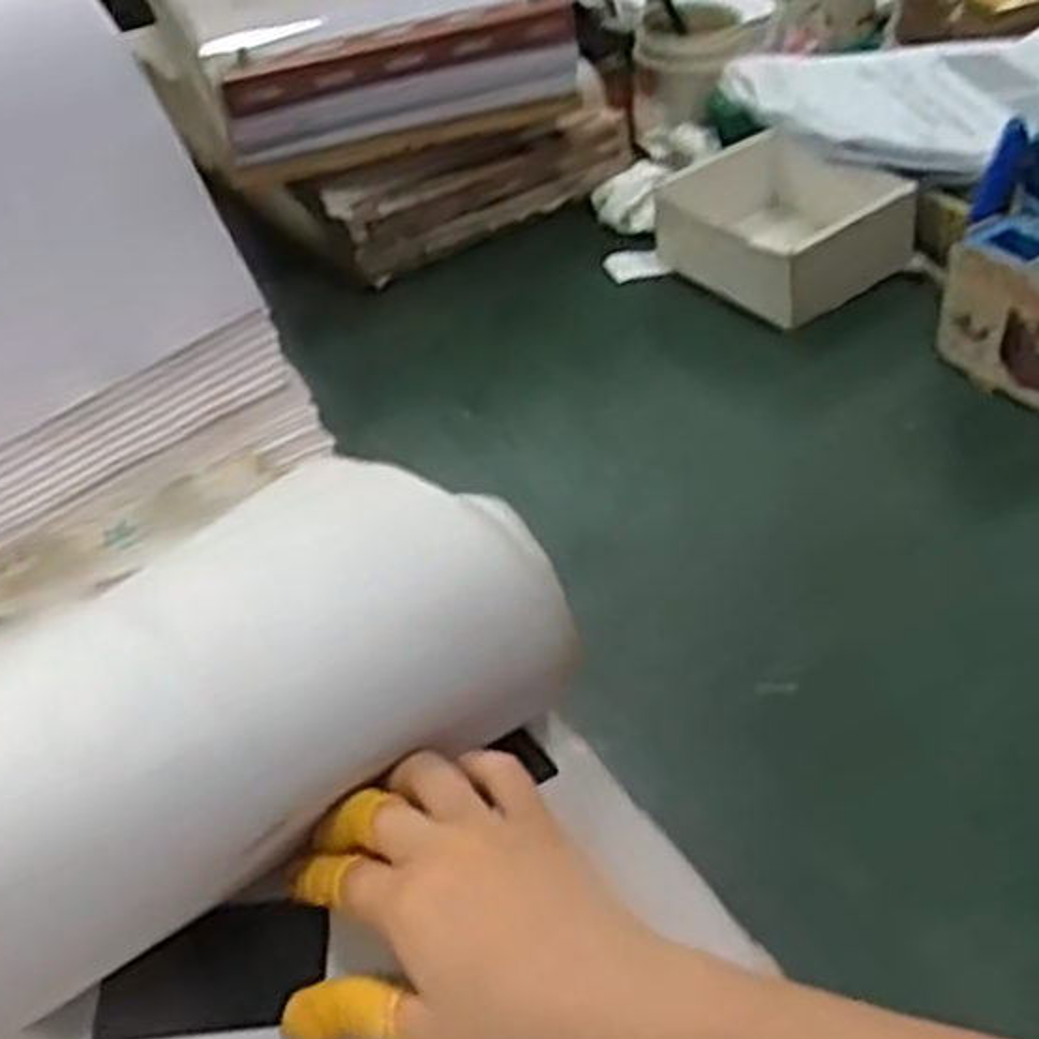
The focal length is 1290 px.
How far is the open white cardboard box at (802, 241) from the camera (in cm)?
88.1
